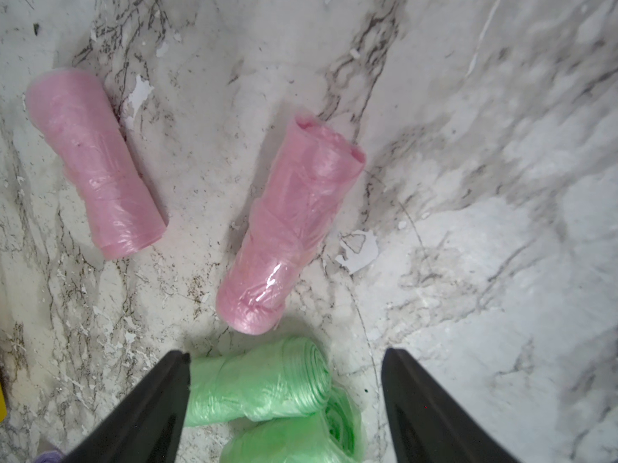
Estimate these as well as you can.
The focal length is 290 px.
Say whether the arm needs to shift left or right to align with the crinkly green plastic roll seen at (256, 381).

Left, judging by the image.

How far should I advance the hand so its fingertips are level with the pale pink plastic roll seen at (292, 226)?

Close to 4.5 centimetres.

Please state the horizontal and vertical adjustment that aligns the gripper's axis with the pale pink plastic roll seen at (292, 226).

Move the gripper 0.5 centimetres right and 2.5 centimetres up.

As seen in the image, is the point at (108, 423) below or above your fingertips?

The point at (108, 423) appears below the fingertips in the image.

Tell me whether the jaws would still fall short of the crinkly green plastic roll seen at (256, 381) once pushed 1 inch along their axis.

Yes

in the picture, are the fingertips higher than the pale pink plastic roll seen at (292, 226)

No.

